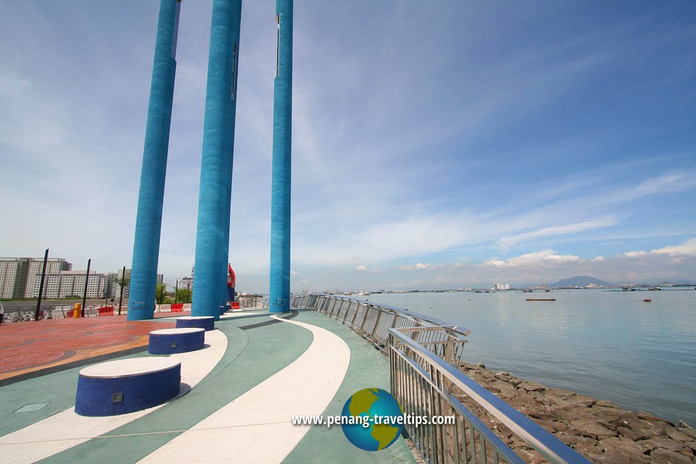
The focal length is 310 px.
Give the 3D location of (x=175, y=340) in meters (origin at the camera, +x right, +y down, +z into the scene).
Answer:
(-4.82, 3.03, 8.79)

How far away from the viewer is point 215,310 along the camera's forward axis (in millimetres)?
16094

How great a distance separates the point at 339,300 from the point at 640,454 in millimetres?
11470

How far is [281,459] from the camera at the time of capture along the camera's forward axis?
11.3 ft

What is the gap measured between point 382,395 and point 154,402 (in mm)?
3843

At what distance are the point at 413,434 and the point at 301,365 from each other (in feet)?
13.9

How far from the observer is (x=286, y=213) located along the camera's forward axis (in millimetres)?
22844

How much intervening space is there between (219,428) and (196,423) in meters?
0.43

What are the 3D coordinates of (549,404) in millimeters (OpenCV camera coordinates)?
(6936, 5927, 10797)

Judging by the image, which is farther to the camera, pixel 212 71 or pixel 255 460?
pixel 212 71

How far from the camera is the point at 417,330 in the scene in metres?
4.89

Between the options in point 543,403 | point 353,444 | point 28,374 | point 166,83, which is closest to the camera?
point 353,444

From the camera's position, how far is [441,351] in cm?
452

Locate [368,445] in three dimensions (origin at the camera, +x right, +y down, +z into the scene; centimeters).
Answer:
(24, 248, 365)

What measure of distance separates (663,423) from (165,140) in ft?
91.6

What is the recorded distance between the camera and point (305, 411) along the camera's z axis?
15.6 ft

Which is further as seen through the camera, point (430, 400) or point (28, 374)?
point (28, 374)

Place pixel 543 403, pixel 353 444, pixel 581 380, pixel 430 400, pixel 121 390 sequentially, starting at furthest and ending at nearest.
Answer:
pixel 581 380 → pixel 543 403 → pixel 121 390 → pixel 353 444 → pixel 430 400

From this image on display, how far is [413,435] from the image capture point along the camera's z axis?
3701 millimetres

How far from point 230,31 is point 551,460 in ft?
74.8

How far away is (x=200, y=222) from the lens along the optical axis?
16312 mm

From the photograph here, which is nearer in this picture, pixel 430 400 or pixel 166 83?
pixel 430 400

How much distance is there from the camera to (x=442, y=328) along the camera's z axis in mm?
4625
